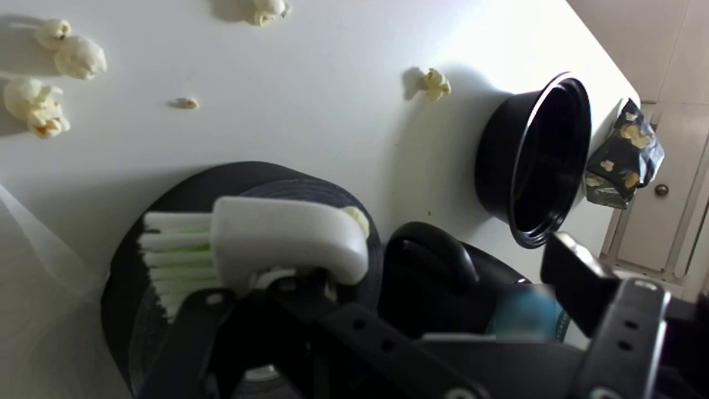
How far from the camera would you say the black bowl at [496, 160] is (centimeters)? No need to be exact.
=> About 38 cm.
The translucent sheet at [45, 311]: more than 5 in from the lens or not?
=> Yes.
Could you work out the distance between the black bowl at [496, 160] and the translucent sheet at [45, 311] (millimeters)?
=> About 343 mm.
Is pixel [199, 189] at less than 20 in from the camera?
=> Yes.
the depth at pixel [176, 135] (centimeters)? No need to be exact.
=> About 20 cm.
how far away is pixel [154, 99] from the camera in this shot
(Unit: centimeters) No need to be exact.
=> About 19 cm.
